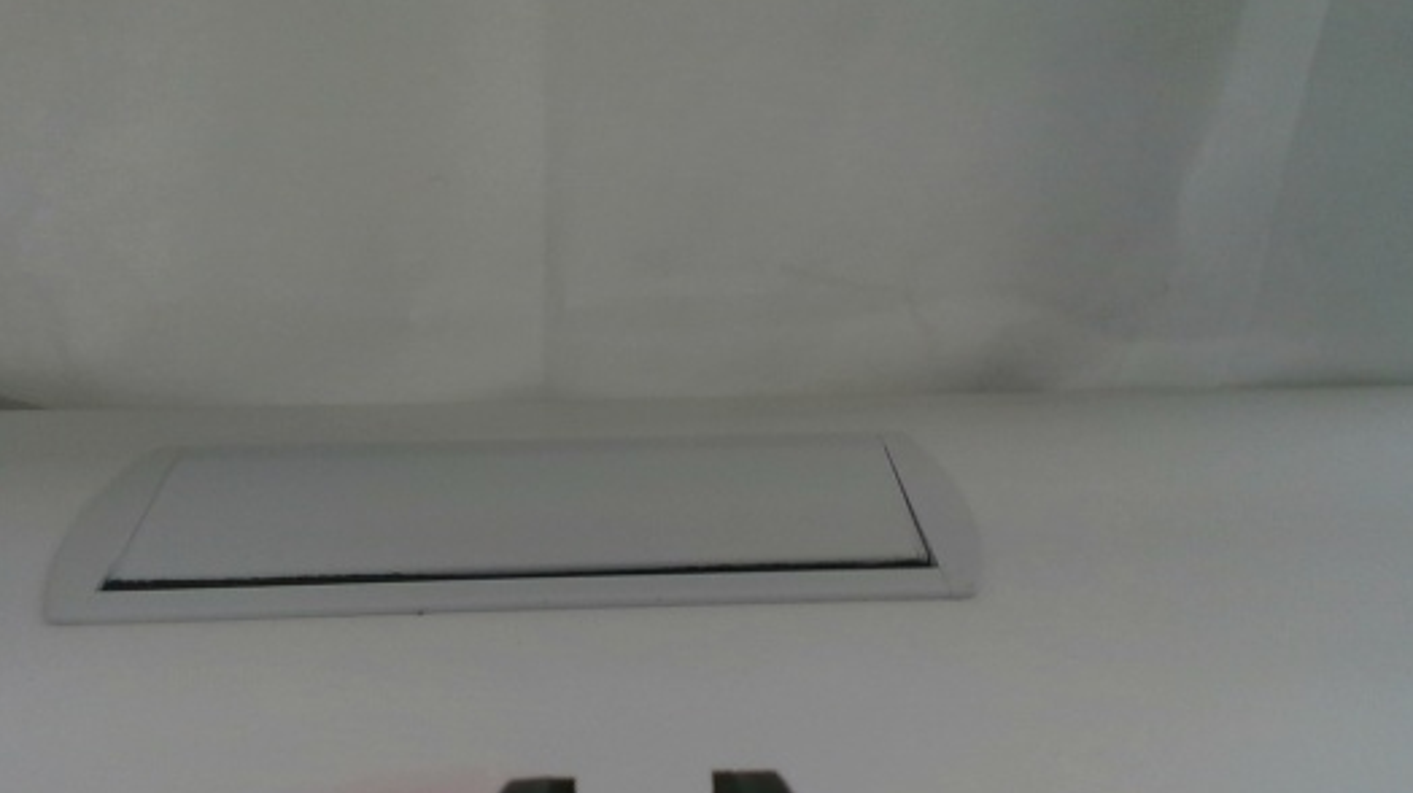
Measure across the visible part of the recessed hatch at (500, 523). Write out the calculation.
Physical span ~ 33.6 cm
Opposite edges: (69, 537), (950, 510)
Span in the image = sqrt((950 - 69)**2 + (537 - 510)**2) = 881 px
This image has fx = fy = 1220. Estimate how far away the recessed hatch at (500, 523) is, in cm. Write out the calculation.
Depth = focal length * physical span / span in the image = 1220 * 33.6 / 881 = 46.5 cm
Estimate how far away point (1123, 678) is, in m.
0.397
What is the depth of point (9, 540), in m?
0.460
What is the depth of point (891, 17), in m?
0.483
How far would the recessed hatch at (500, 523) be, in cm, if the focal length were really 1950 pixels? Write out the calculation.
Depth = focal length * physical span / span in the image = 1950 * 33.6 / 881 = 74.4 cm
